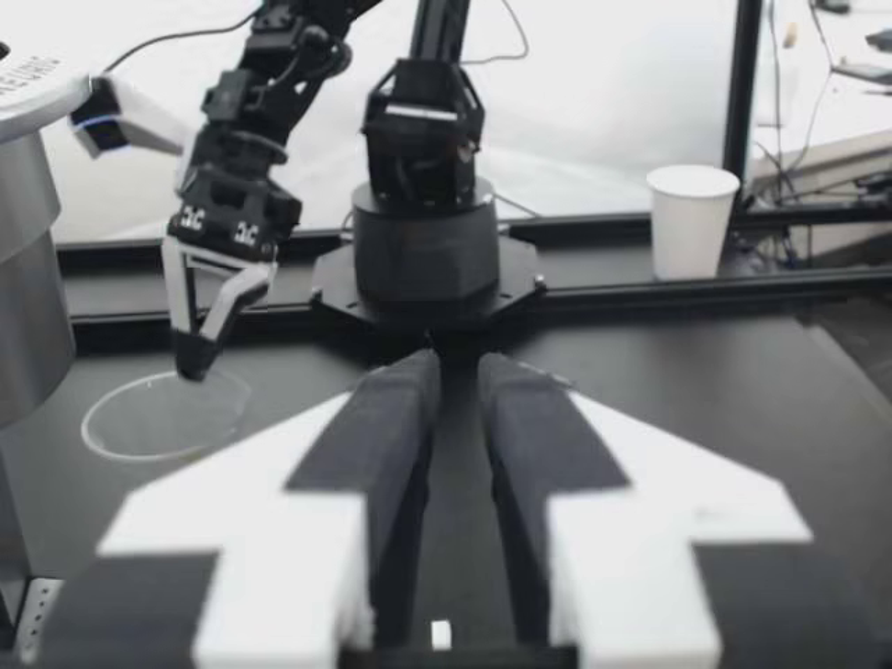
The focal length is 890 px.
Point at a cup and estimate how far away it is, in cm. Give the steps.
Location: (691, 230)
Opposite edges: (652, 223), (727, 219)
Apparent size = √((727 − 652)² + (223 − 219)²) = 75 px
Actual size ≈ 6.2 cm
Depth = focal length × actual size ÷ apparent size = 890 × 6.2 ÷ 75 = 73.6 cm
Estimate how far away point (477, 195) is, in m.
0.71
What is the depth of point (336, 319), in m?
0.70
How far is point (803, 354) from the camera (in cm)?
65.3
